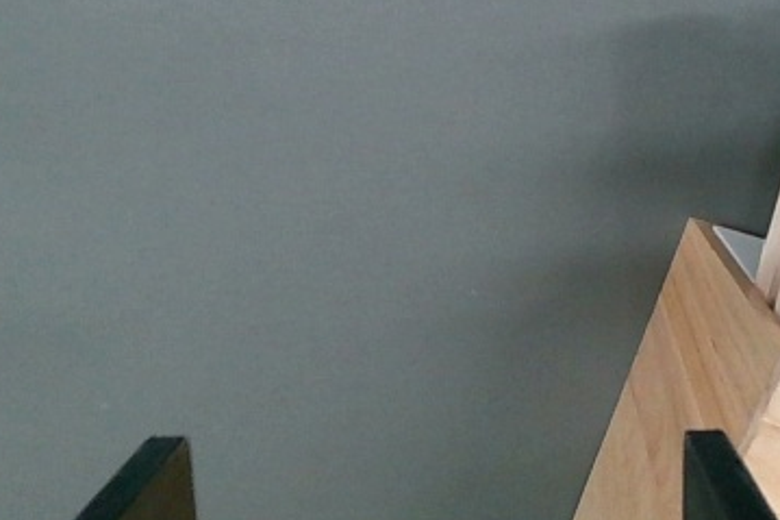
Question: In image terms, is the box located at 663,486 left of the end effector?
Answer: nope

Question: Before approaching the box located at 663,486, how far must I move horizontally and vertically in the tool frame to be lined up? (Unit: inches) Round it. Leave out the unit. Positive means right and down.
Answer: 4, 5

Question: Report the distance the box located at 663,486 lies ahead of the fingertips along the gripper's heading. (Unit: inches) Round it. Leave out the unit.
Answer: 11

